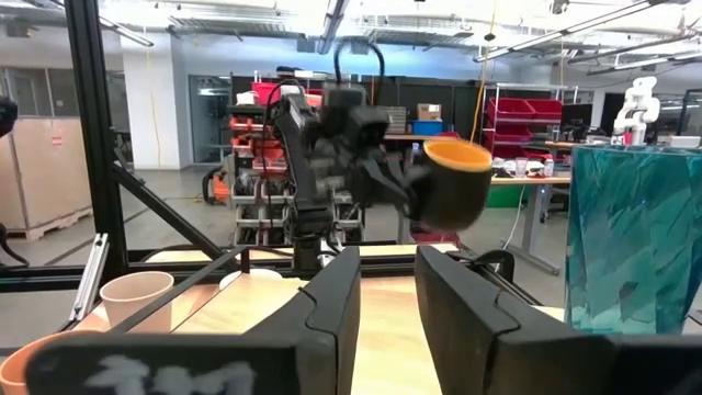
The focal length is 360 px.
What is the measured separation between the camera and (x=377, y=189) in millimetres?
443

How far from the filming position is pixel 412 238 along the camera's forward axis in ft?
9.11

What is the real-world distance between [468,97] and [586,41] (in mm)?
1763

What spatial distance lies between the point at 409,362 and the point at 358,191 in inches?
9.44

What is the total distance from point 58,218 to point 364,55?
3.91 metres

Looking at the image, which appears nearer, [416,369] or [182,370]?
[182,370]

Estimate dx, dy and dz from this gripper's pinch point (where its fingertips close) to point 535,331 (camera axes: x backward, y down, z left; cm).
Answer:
(5.2, 0.3, -1.9)

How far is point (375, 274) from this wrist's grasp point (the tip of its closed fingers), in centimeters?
63.2

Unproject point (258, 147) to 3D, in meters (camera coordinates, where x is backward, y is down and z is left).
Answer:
(-2.268, -0.325, 0.605)

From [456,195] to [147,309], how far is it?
12.50 inches

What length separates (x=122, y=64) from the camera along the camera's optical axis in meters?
4.78

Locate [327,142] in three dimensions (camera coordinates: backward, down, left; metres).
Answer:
(-0.531, -0.084, 0.038)

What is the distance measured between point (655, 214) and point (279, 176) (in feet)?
7.05

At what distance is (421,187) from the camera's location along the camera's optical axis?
0.42m

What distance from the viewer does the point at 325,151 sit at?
52.5cm

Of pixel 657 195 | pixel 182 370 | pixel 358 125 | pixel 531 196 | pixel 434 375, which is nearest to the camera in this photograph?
pixel 182 370

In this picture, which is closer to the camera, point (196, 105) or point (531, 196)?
point (531, 196)

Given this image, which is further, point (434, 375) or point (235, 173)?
point (235, 173)

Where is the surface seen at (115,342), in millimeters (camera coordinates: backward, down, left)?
(-35, 14, 24)

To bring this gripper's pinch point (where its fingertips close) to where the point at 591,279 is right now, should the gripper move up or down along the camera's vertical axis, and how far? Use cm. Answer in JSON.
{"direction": "down", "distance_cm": 3.7}

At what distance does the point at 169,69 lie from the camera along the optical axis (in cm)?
485.5

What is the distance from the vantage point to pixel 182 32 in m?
4.81

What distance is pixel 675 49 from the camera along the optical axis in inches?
182.47

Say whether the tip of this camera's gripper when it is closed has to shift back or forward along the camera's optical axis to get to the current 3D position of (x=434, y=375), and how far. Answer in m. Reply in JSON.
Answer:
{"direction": "forward", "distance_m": 0.135}

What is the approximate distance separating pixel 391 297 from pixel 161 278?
0.31 meters

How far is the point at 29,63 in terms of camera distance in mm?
4014

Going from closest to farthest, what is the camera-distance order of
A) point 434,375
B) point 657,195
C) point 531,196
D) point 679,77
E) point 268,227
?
point 657,195 → point 434,375 → point 268,227 → point 531,196 → point 679,77
